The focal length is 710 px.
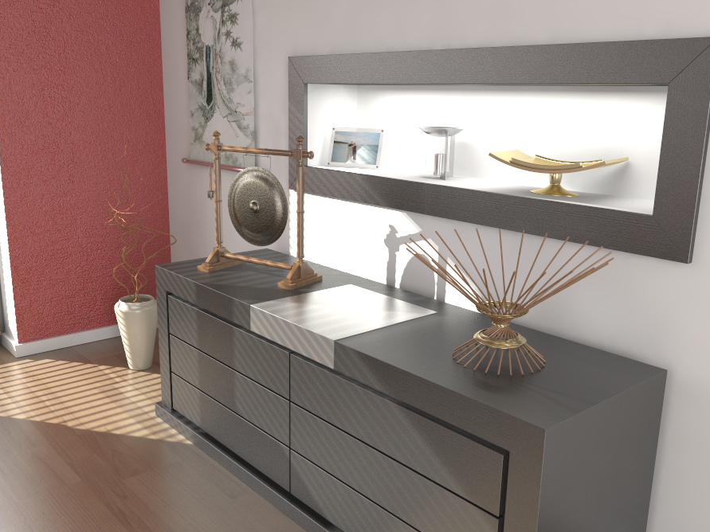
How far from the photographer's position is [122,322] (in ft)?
10.2

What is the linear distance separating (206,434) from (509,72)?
1580 millimetres

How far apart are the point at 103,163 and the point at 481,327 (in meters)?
2.25

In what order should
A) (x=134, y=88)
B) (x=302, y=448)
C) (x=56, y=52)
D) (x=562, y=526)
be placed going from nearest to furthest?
1. (x=562, y=526)
2. (x=302, y=448)
3. (x=56, y=52)
4. (x=134, y=88)

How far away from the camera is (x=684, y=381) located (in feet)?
5.68

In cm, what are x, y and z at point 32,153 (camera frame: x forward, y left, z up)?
(321, 147, 51)

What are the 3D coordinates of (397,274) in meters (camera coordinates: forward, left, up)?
(2.45, -0.15, -0.03)

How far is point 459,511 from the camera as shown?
1588 millimetres

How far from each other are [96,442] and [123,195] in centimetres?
142

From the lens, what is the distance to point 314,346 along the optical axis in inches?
75.6

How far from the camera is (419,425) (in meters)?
1.65

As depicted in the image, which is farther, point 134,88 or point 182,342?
point 134,88

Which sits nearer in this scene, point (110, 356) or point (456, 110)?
point (456, 110)

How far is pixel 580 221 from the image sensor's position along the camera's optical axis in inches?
73.4

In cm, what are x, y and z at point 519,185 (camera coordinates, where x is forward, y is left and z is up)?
(225, -52, 25)

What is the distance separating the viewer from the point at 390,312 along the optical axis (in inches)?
82.4

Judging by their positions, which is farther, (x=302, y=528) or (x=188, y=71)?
(x=188, y=71)

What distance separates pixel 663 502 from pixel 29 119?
292 centimetres

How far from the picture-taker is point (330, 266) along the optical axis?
8.96 feet

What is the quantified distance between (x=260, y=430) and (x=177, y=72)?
1.98 m

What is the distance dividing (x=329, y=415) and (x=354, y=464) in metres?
0.15

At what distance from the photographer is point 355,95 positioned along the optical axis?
9.31ft

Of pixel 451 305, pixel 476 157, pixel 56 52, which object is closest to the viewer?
pixel 451 305
